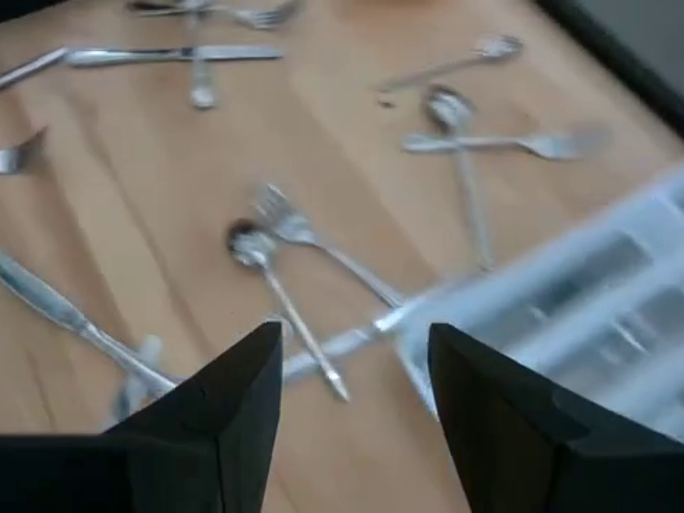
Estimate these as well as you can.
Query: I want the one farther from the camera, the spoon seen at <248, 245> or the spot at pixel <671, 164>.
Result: the spot at pixel <671, 164>
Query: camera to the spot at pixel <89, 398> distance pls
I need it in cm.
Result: roughly 32.0 centimeters
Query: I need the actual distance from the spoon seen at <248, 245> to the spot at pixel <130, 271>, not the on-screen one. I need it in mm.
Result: roughly 97 millimeters
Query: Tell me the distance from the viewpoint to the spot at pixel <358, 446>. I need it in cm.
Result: roughly 32.6 centimeters
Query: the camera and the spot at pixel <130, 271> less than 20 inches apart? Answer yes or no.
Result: yes
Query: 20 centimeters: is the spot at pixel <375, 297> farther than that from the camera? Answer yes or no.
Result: yes
